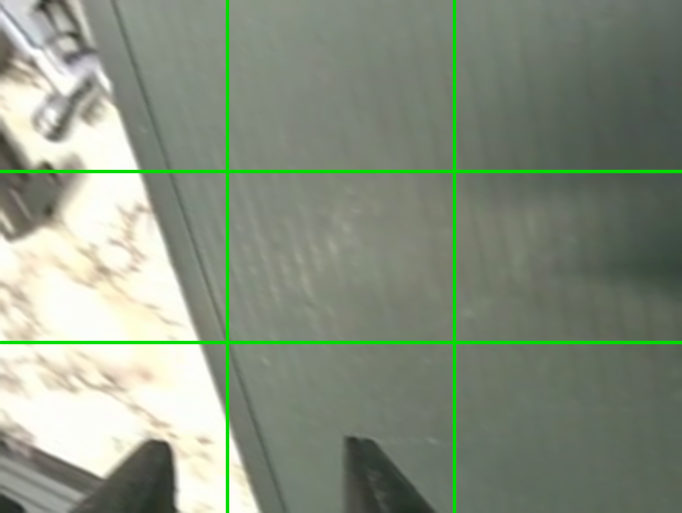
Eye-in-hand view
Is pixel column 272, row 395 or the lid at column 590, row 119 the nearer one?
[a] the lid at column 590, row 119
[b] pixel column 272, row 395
a
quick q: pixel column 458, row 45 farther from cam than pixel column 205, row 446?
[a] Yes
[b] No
b
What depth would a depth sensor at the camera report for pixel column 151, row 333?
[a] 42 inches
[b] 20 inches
b
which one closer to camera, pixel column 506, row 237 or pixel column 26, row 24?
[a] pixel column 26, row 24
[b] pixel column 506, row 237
b
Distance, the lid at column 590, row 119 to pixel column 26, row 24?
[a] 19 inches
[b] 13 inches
b
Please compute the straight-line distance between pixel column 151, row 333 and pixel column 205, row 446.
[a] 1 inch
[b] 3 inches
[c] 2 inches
b
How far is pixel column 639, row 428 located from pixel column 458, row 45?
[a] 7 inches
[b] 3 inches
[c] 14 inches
b
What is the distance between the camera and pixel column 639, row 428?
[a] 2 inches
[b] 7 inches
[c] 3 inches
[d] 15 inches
b
